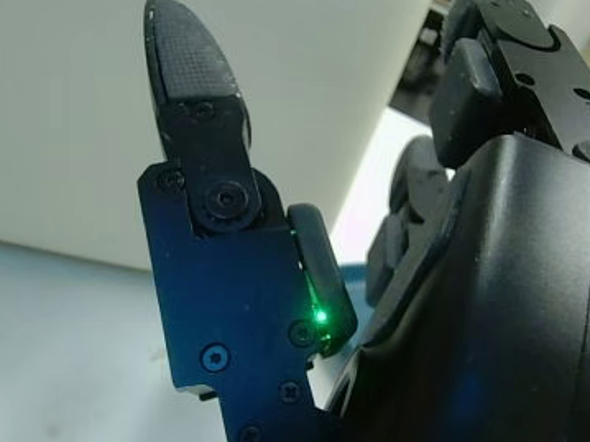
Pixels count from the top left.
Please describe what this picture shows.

A black robotic hand with jointed fingers and a glowing green light is seen up close in front of a plain, pale background.

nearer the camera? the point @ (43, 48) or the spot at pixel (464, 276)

spot at pixel (464, 276)

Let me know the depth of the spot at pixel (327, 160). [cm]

21.5

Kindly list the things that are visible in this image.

Black robotic fingers, screws, a green light, pale surfaces

